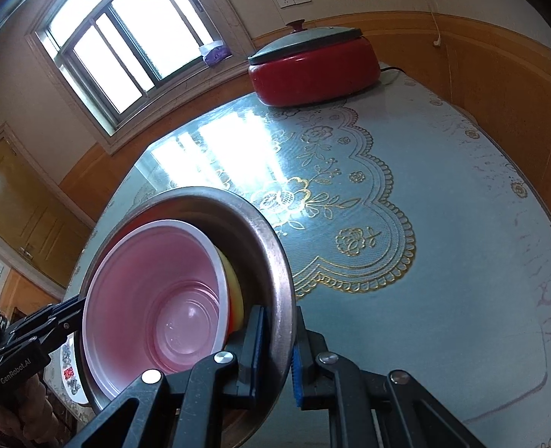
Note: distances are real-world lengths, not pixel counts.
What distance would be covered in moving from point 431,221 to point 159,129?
5.698ft

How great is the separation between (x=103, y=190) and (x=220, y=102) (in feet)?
5.025

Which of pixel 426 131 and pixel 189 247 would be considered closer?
pixel 189 247

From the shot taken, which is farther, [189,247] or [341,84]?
[341,84]

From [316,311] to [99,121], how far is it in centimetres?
206.9

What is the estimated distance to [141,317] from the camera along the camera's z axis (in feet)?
0.483

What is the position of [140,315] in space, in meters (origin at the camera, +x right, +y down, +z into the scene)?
(-0.103, 0.067, 0.147)

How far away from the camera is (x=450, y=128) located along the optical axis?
276mm

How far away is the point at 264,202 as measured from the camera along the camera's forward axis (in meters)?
0.311

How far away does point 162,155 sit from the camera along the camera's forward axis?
0.681m

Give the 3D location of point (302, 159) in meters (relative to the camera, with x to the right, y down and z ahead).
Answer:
(0.040, -0.099, 0.345)

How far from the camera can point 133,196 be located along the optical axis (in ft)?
1.860

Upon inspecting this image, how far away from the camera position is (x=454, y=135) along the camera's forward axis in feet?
0.859

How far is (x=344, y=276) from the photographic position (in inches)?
7.95

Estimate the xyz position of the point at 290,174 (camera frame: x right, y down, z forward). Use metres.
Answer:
(0.021, -0.070, 0.330)

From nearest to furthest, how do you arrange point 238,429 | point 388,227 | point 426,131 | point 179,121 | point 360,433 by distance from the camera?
point 360,433 → point 238,429 → point 388,227 → point 426,131 → point 179,121

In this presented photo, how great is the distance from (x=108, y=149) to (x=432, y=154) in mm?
2108

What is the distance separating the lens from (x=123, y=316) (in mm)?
140

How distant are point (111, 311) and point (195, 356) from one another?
7.3cm

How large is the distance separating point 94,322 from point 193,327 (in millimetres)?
78

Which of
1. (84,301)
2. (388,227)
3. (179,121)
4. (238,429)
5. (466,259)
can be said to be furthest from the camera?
(179,121)

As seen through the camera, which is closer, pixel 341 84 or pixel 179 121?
pixel 341 84

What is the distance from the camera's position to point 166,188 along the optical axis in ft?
1.591
